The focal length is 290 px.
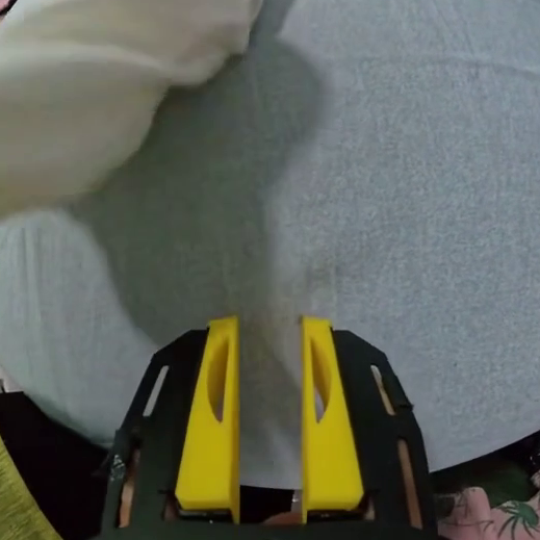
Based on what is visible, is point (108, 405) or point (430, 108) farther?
point (108, 405)

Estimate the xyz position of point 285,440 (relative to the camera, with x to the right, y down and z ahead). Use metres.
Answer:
(0.021, 0.222, 0.335)

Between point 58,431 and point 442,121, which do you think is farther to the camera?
point 58,431

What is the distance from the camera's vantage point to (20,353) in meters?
0.480

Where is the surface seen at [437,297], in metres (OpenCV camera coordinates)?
(0.194, 0.023, 0.303)

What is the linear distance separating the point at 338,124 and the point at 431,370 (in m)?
0.319

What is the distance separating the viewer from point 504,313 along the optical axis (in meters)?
0.281

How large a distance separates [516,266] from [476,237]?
0.066 meters

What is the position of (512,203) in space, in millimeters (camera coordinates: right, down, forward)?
(296, -100, 287)

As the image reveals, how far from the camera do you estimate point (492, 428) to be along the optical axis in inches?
10.56

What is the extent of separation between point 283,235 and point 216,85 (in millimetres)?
250

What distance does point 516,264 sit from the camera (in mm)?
282

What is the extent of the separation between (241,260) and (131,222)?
18.7 cm

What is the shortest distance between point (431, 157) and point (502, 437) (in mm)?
370

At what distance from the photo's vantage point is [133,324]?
401 millimetres

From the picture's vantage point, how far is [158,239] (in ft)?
1.295

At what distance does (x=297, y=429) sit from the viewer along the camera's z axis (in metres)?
0.333

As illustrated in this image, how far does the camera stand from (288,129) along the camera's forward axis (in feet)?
1.175

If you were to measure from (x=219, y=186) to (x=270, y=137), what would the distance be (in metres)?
0.091

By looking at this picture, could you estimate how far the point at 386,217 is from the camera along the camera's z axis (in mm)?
324
